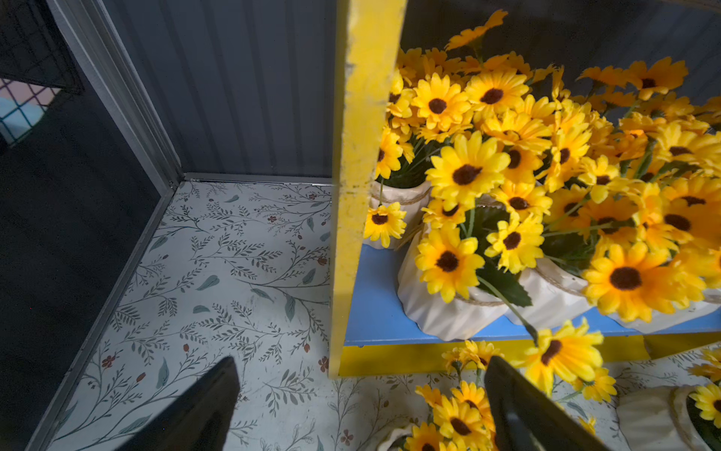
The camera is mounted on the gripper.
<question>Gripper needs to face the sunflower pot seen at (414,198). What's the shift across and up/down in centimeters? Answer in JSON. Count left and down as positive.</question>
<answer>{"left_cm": -5.0, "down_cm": -0.2}</answer>
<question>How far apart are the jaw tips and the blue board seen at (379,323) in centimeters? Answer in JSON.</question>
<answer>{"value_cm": 14.2}</answer>
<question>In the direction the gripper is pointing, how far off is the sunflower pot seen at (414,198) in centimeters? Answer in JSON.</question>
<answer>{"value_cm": 15.9}</answer>
